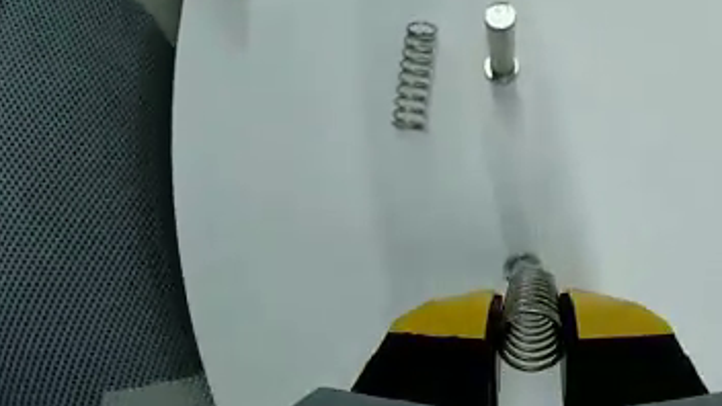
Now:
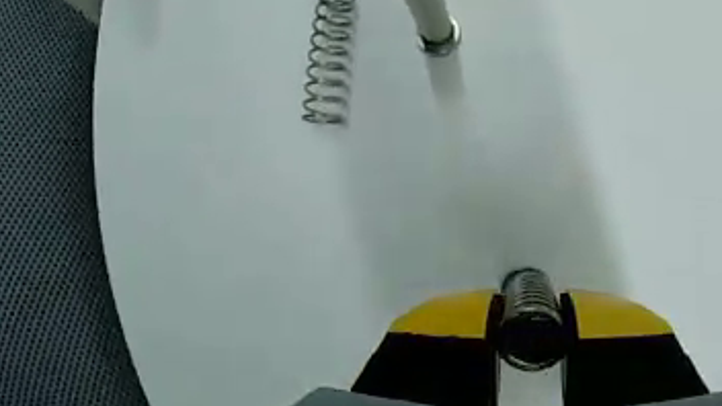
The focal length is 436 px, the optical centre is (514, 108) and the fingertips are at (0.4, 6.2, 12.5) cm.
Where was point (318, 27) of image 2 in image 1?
[407, 54]
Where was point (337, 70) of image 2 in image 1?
[421, 89]
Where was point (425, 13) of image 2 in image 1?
[497, 50]
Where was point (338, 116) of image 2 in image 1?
[421, 124]
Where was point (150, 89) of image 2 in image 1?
[238, 89]
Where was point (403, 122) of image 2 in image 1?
[471, 134]
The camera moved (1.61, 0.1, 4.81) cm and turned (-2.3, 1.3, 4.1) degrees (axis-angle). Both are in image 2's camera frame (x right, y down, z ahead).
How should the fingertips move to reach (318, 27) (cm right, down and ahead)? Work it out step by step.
Match in image 1: (407, 54)
Lens distortion: too large to triangulate
Depth ≈ 16.1 cm
Right of the camera ≈ -7.9 cm
Down from the camera ≈ -3.2 cm
From the fingertips = (right, down, depth) - fingertips = (-7.9, -3.2, 16.1) - (0.4, 6.2, 12.5) = (-8.3, -9.4, 3.6) cm
Is that point where the fingertips would close? no
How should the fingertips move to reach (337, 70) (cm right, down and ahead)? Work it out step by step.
Match in image 1: (421, 89)
Lens distortion: too large to triangulate
Depth ≈ 15.7 cm
Right of the camera ≈ -6.8 cm
Down from the camera ≈ -1.4 cm
From the fingertips = (right, down, depth) - fingertips = (-6.8, -1.4, 15.7) - (0.4, 6.2, 12.5) = (-7.2, -7.6, 3.2) cm
Is that point where the fingertips would close? no
